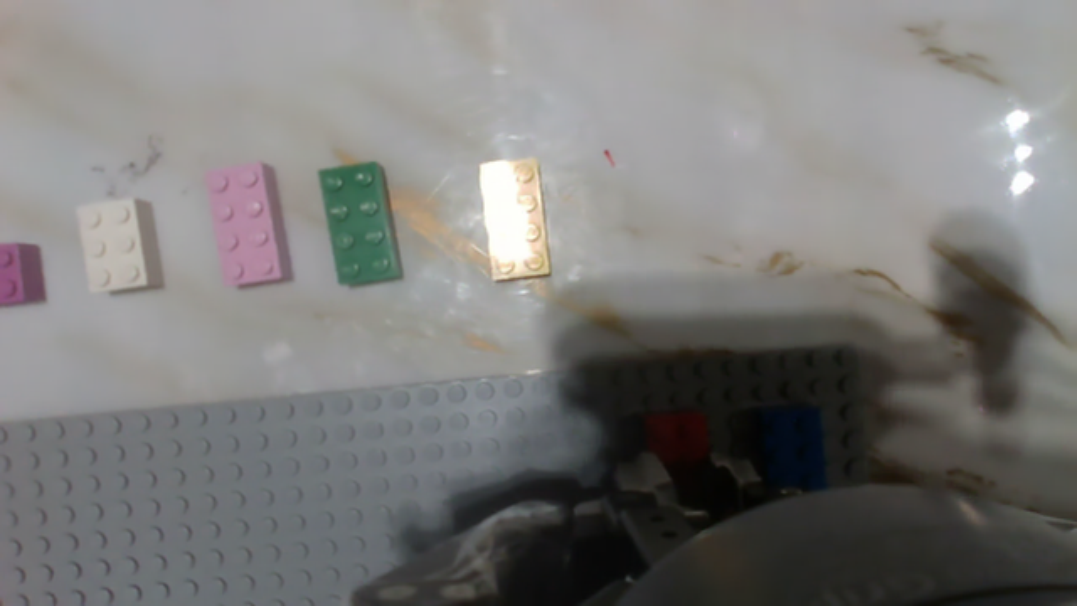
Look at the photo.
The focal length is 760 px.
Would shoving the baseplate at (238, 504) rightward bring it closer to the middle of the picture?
yes
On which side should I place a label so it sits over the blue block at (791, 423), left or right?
right
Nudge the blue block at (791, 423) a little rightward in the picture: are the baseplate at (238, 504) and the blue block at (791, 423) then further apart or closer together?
further apart
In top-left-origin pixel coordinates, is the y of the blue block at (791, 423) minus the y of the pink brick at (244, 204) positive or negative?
positive
